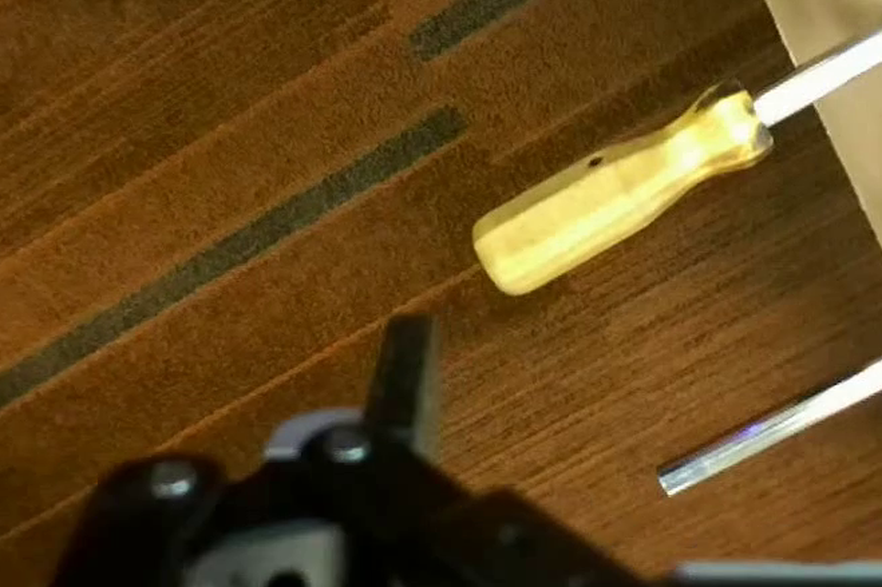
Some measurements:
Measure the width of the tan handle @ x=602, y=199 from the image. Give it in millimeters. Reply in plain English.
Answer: Looks like 36mm.
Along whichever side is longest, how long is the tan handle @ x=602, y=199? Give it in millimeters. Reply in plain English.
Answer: Approximately 123mm.
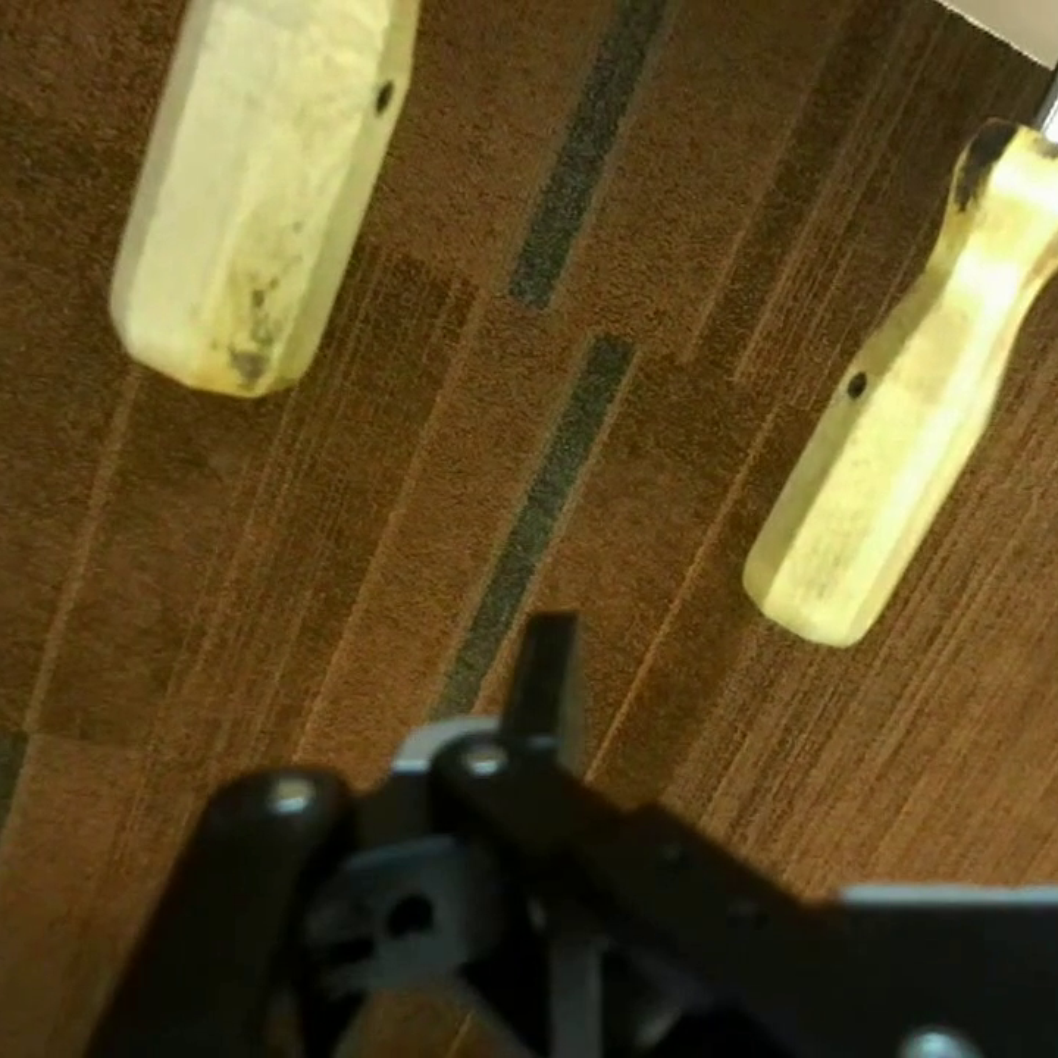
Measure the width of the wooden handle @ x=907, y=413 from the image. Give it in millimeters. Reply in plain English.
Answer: Looks like 33mm.
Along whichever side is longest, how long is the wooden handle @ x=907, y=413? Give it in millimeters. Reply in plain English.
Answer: Approximately 122mm.
